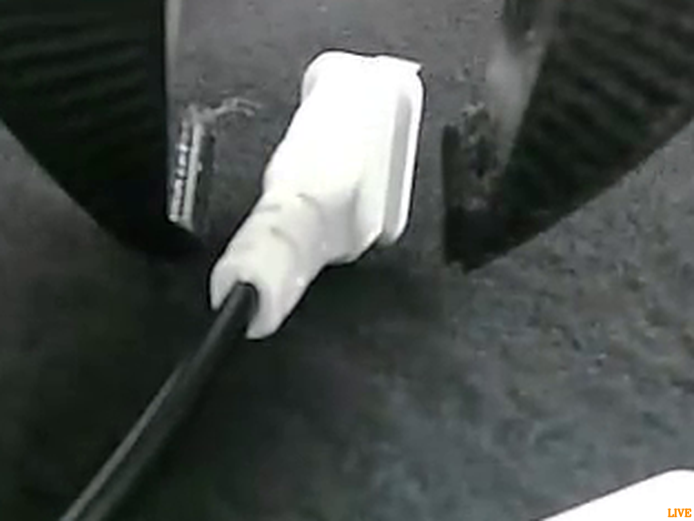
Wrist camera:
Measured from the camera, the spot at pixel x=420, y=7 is 9.1 inches away.
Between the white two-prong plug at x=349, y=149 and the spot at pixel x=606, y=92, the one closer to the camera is the spot at pixel x=606, y=92.
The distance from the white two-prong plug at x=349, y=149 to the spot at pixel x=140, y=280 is 1.2 inches.
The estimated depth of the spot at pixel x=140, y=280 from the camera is 4.7 inches.
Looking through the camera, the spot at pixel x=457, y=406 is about 4.1 inches away.
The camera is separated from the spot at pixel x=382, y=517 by 3.5 inches.
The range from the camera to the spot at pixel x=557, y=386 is 4.4 inches.
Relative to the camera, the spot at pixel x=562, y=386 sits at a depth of 4.4 inches.
